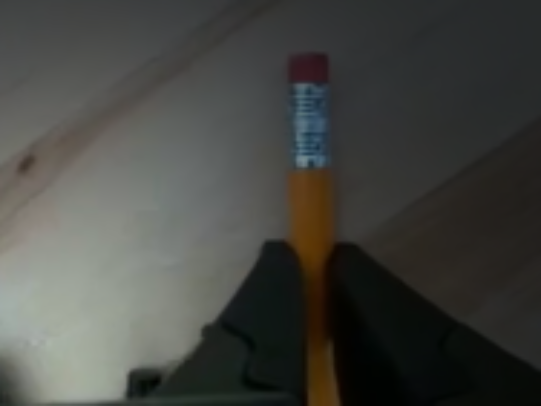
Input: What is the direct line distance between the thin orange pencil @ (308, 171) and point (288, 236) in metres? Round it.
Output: 0.01
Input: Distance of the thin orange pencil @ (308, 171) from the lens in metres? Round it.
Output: 0.09
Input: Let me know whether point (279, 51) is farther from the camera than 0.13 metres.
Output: no
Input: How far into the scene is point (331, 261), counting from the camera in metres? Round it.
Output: 0.10
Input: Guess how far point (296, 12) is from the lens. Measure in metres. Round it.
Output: 0.09
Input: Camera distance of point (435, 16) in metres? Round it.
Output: 0.09
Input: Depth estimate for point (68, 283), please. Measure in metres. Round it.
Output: 0.09
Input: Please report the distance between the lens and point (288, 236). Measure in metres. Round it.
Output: 0.09
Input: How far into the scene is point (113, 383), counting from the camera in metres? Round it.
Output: 0.10
